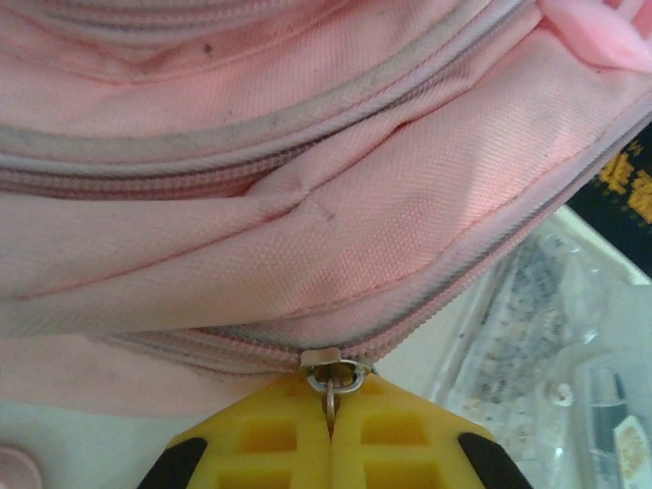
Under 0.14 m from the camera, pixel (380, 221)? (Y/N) Y
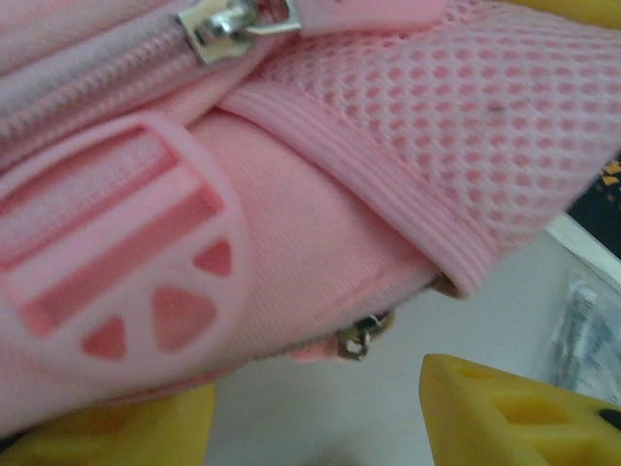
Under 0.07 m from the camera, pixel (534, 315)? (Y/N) N
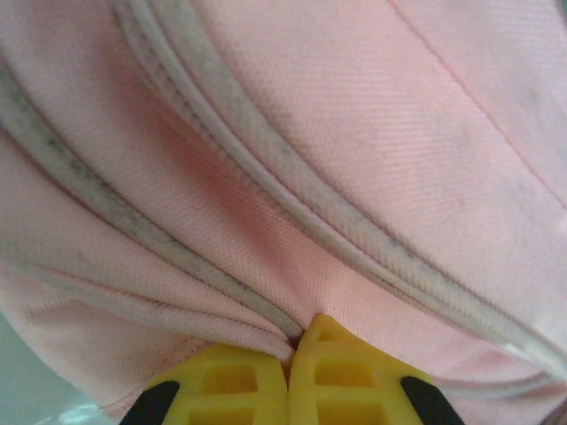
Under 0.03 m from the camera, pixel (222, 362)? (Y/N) N
